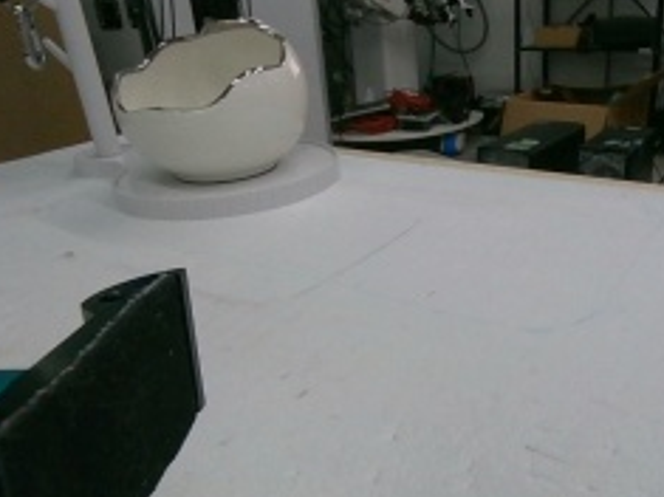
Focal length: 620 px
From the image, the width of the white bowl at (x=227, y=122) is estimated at 12.4 centimetres.
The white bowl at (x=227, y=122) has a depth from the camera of 39.7 centimetres.
